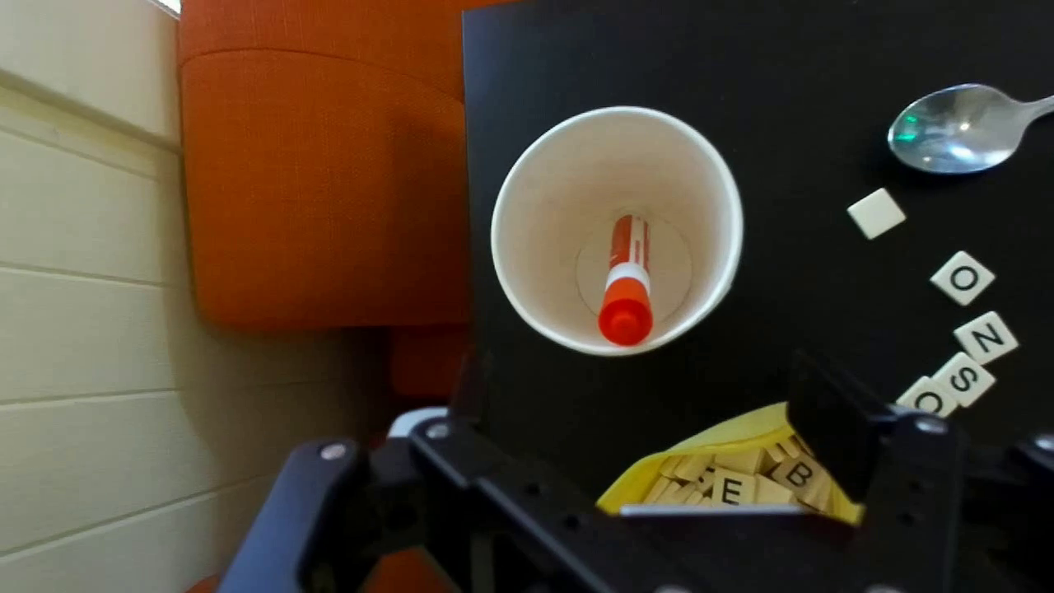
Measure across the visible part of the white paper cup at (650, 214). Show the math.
True size ≈ 8.9 cm
Edges: (503, 288), (730, 174)
Apparent size = √((730 − 503)² + (288 − 174)²) = 254 px
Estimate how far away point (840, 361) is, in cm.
29.5
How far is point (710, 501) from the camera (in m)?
0.286
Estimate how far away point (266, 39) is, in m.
0.444
